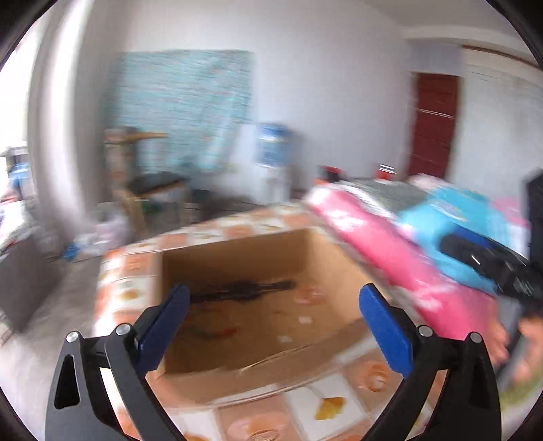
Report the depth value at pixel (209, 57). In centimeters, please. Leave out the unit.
134.1

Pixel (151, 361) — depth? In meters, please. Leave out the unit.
0.058

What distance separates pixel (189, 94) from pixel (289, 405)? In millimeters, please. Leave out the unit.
1956

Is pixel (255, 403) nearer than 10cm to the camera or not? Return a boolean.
False

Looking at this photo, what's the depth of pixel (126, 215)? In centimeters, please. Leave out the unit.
127.9

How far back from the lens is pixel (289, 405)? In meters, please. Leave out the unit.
0.209

